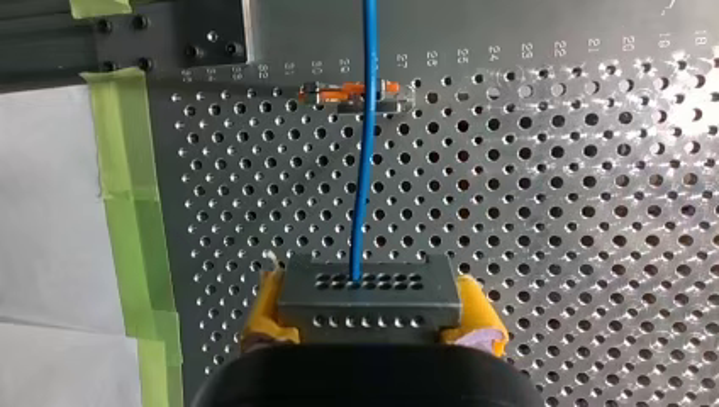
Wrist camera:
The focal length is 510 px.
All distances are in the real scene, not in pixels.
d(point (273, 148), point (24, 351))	0.315 m
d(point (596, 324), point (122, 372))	0.387 m
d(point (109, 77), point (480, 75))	0.275 m
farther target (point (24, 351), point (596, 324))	point (24, 351)
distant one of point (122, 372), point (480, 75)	point (122, 372)
